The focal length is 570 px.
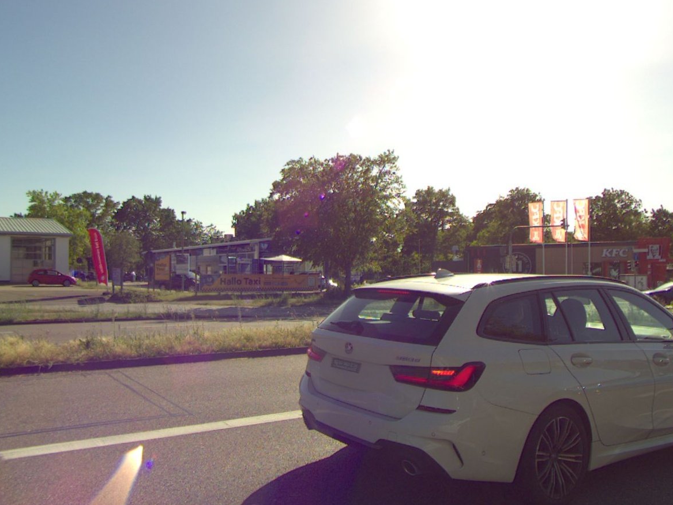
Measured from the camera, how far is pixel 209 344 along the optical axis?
935 cm

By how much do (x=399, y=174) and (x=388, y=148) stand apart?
5.52 ft

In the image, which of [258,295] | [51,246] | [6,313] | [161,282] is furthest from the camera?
[51,246]

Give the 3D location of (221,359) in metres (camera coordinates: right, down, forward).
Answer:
(-1.85, 1.64, 8.89)

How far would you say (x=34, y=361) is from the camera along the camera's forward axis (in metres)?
7.48

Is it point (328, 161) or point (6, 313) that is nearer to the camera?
point (6, 313)

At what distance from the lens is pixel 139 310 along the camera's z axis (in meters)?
20.9

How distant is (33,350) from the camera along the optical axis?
25.4 feet

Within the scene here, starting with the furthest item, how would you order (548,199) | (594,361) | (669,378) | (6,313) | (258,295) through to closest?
(548,199) > (258,295) > (6,313) > (669,378) > (594,361)

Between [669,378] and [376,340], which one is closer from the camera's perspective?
[376,340]

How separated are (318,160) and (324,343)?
99.7 feet

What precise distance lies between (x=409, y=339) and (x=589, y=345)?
1.41m

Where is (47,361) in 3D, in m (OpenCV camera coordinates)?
(-4.10, 1.47, 7.60)

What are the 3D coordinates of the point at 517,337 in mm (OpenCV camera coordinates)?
(1154, 526, 3814)

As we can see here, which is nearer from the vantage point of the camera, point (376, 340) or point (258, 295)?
point (376, 340)

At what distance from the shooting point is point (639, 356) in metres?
4.44

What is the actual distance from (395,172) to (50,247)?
35930 millimetres

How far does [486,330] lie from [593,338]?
3.46 feet

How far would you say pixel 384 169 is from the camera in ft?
105

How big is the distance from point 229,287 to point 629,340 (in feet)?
102

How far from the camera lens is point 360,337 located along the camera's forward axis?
374cm

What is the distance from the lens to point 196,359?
28.4ft

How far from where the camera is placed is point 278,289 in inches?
1402
